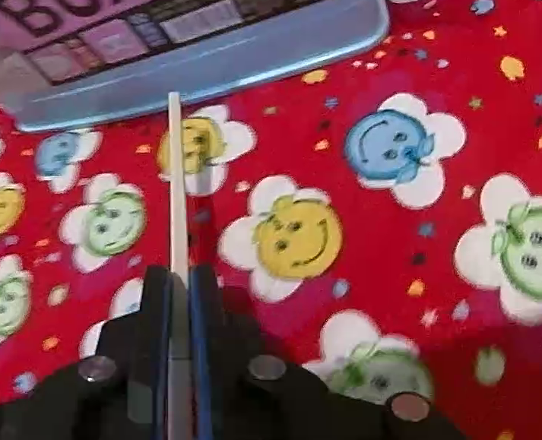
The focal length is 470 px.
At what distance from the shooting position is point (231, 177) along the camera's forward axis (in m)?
0.160

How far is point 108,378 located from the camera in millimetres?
76

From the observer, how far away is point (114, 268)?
0.522ft

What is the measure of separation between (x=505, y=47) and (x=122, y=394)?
0.157 m

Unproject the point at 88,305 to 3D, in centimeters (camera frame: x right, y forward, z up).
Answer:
(-6.4, 15.5, -3.2)

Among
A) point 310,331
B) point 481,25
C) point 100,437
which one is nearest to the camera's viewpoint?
point 100,437

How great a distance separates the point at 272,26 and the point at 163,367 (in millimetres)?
120

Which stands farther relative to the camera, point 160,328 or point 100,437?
point 160,328

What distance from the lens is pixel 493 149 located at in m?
0.131

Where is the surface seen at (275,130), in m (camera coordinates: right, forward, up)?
(0.002, 0.162, 0.031)

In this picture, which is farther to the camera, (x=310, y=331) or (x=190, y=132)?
(x=190, y=132)

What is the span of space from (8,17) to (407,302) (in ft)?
0.533

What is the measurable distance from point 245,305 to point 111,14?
0.349 ft

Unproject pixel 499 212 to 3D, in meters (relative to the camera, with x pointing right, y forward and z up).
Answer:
(0.066, 0.123, 0.000)

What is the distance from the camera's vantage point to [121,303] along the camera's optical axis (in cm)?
15.2

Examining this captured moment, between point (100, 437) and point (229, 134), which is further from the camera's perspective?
point (229, 134)

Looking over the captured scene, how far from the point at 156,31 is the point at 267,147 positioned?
0.057m

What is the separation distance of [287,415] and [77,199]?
14.0 cm

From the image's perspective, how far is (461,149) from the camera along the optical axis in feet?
0.443

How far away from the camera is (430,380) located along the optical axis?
0.366ft

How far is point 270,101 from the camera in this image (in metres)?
0.169

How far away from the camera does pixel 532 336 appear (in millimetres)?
106

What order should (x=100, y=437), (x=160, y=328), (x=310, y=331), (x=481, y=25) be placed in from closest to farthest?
(x=100, y=437)
(x=160, y=328)
(x=310, y=331)
(x=481, y=25)
